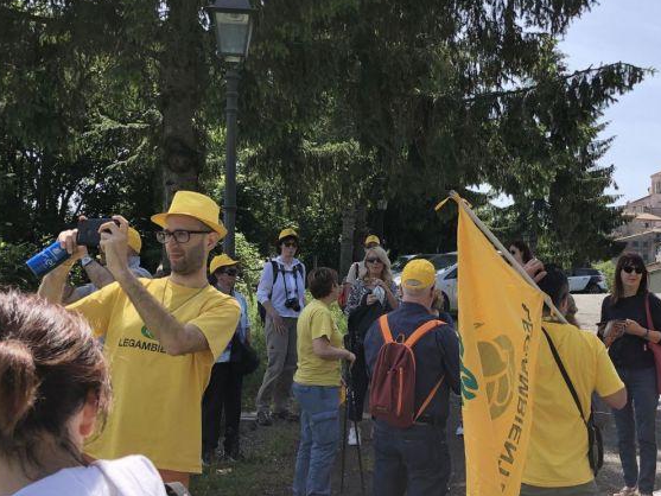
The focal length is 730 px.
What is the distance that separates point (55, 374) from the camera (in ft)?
3.95

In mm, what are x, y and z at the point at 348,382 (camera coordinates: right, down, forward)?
(170, 1257, 6776)

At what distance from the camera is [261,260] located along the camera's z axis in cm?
2104

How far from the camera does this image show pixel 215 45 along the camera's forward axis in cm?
838

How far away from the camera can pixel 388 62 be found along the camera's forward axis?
380 inches

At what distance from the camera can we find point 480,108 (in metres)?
10.3

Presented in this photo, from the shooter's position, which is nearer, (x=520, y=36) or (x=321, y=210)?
(x=520, y=36)

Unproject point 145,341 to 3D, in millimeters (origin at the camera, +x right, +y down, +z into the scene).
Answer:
(-758, 386, 3071)

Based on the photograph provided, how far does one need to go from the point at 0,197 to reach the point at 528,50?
40.9 feet

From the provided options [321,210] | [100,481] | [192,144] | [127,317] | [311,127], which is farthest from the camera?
[321,210]

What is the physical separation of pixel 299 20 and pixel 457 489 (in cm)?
519

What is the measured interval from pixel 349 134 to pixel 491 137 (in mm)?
3026

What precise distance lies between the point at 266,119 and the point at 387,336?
251 inches

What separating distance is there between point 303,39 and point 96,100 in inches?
140

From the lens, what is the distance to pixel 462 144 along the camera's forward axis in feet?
33.9

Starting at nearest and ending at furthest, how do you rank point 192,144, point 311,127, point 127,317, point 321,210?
point 127,317
point 192,144
point 311,127
point 321,210

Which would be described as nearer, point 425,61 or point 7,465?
point 7,465

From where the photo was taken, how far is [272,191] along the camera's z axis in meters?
22.1

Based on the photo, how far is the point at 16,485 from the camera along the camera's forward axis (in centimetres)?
117

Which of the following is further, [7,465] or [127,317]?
[127,317]

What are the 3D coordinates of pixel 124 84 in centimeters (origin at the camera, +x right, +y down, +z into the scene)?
(-237, -188, 883)

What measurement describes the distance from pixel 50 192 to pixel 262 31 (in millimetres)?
11960

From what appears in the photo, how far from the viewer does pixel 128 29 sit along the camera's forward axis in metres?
8.03
